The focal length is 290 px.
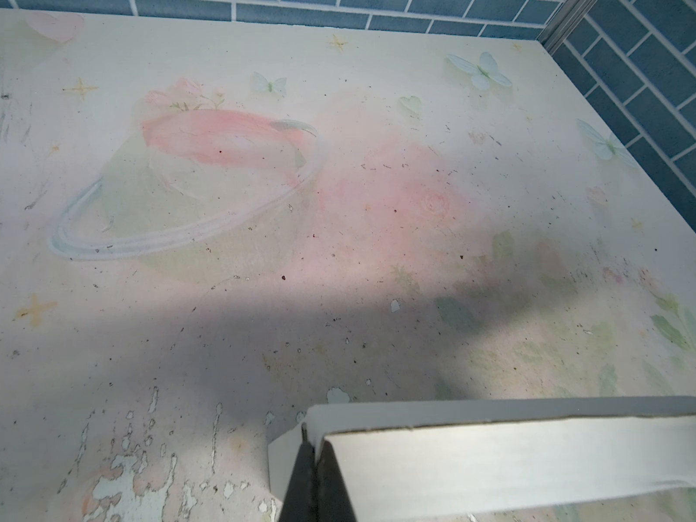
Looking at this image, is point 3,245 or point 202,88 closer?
point 3,245

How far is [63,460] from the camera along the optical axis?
15.6 cm

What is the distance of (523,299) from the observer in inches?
13.60

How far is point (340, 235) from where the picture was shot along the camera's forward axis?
0.993ft

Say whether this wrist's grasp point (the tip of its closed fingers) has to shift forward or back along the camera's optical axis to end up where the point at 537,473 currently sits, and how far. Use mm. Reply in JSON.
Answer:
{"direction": "forward", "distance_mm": 20}

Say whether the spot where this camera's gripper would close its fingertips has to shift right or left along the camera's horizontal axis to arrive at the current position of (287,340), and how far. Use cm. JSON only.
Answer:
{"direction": "left", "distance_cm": 4.0}

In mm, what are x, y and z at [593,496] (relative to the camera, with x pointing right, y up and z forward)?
(98, -88, 123)

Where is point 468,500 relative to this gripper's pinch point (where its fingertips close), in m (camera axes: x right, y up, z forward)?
(0.053, -0.018, 0.011)

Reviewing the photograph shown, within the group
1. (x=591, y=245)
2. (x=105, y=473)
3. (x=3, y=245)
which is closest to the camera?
(x=105, y=473)

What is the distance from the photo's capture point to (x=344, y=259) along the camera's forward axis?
0.959 feet

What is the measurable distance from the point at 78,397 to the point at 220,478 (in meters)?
0.111

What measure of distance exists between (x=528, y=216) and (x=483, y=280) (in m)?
0.133

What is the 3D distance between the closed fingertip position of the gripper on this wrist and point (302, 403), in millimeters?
141

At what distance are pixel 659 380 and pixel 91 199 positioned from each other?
602mm

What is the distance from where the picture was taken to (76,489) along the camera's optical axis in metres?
0.153

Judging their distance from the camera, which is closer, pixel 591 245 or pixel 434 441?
pixel 434 441

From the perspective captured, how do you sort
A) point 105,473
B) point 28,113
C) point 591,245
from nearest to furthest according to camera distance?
1. point 105,473
2. point 28,113
3. point 591,245

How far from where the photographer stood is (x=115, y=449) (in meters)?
0.168

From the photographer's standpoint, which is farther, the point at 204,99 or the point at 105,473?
the point at 204,99

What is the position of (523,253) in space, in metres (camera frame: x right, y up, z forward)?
(0.206, 0.006, 0.378)

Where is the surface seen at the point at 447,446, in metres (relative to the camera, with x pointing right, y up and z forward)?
(0.032, -0.056, 0.095)

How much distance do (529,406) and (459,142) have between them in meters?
0.387

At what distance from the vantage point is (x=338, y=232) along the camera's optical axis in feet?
0.996

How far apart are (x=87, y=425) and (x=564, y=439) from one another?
0.262 m

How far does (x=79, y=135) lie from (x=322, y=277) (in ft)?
0.861

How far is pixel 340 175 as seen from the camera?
0.340m

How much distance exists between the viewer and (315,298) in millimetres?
263
